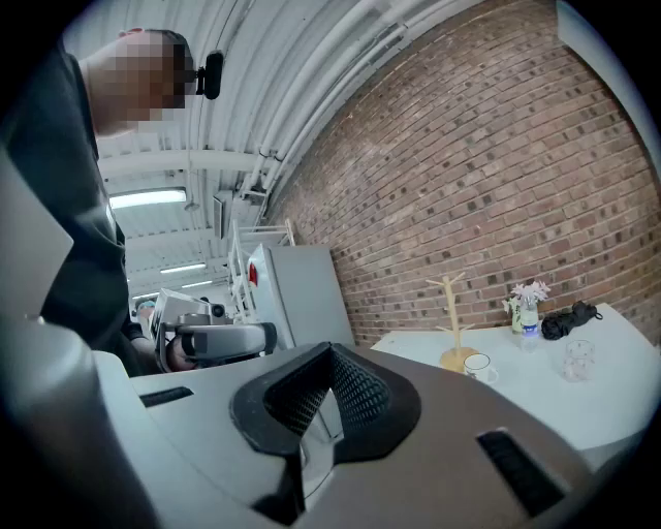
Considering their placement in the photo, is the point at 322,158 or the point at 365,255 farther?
the point at 322,158

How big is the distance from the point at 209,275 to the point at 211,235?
101.6 centimetres

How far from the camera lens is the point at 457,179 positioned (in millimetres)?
577

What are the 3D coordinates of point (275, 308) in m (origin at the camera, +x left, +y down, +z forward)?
(0.329, 0.245, 0.884)

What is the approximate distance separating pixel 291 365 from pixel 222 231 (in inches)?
127.04

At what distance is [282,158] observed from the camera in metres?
1.38

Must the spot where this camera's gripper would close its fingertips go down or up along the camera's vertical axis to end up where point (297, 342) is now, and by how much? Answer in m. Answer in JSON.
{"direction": "down", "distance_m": 0.411}

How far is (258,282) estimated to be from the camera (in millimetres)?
1031

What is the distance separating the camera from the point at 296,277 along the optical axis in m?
1.02

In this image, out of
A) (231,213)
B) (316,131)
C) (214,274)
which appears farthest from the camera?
(214,274)

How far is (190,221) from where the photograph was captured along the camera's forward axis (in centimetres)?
230.2

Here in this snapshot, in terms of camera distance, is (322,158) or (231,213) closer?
(322,158)

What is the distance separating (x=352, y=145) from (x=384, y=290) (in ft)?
3.57

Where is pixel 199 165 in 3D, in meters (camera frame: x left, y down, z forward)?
(1.423, -1.102, 1.230)

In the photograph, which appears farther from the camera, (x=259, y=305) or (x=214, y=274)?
(x=214, y=274)

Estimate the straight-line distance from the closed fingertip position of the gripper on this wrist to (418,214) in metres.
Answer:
0.88

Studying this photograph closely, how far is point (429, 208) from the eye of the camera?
716 mm

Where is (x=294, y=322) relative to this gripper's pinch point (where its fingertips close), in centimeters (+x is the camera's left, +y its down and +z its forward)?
(21.5, 29.1, 81.9)

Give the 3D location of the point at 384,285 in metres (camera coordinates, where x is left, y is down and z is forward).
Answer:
(-0.356, 0.123, 1.002)

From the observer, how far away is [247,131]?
126.1 centimetres

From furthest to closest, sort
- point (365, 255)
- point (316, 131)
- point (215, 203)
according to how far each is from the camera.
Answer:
point (215, 203) → point (316, 131) → point (365, 255)

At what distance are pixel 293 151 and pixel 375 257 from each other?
50.31 inches

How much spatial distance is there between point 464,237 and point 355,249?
703mm

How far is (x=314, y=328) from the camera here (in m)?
1.00

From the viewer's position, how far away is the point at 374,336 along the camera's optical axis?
1.12 metres

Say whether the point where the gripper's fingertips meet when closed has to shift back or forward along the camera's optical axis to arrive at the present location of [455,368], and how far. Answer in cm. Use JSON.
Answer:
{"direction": "forward", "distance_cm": 31.1}

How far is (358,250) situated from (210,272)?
3.77 metres
